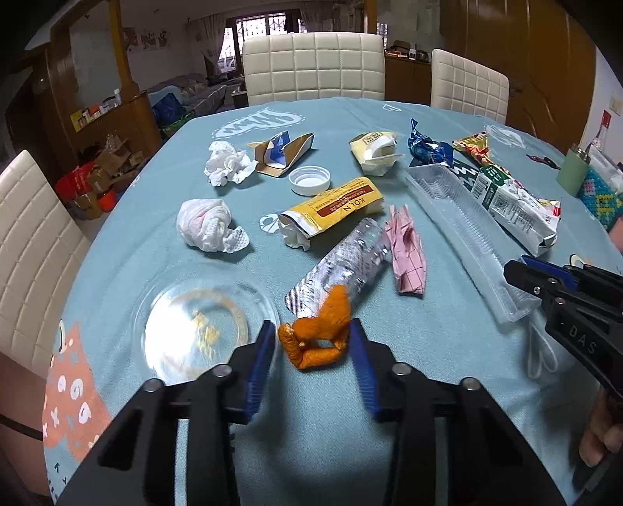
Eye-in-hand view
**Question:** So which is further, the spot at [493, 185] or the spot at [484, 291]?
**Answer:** spot at [493, 185]

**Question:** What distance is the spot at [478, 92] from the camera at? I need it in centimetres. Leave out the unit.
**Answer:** 53.6

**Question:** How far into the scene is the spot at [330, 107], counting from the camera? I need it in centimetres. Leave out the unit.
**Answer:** 41.7

